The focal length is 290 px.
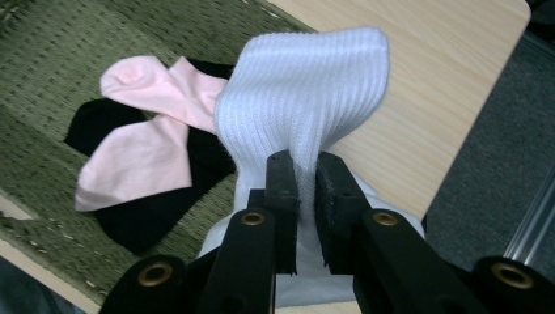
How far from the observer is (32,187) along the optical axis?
29.1cm

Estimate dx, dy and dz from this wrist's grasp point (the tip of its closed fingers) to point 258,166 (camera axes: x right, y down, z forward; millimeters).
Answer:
(-16, -2, 6)

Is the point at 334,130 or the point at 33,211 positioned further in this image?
the point at 33,211

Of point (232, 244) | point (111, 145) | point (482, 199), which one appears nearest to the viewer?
point (232, 244)

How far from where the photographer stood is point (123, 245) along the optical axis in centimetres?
29.7

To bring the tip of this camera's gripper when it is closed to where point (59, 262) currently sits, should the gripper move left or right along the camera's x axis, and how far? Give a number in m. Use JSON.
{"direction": "left", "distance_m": 0.171}

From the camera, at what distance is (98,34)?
1.129 ft

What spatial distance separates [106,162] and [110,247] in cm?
8.5

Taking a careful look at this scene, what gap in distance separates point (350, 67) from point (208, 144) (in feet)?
0.77

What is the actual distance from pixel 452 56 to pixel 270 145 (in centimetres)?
34.8

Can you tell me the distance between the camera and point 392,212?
74mm

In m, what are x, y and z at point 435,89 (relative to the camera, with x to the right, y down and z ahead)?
(0.194, -0.082, 0.347)

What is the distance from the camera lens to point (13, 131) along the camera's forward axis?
1.072 ft

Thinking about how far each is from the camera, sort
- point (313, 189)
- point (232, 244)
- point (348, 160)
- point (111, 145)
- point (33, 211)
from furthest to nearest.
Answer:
point (348, 160), point (111, 145), point (33, 211), point (313, 189), point (232, 244)

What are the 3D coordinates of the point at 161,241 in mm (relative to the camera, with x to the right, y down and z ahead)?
(-127, 93, 312)

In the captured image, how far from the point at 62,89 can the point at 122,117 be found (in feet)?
0.29

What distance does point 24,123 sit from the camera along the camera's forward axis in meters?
0.33

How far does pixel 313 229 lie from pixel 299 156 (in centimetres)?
2.8

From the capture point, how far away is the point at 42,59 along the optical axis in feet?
1.11

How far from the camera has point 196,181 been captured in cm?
31.8

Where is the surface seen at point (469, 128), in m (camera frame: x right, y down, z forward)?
(0.232, -0.034, 0.341)

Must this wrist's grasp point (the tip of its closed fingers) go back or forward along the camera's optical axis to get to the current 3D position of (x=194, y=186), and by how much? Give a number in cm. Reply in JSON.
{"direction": "forward", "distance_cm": 20.5}

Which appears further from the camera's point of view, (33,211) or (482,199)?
(482,199)

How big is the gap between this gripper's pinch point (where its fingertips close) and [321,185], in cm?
2.3

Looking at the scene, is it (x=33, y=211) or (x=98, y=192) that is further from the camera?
(x=98, y=192)

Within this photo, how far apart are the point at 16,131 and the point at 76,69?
0.320 ft

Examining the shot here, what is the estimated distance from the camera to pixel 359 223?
0.08 m
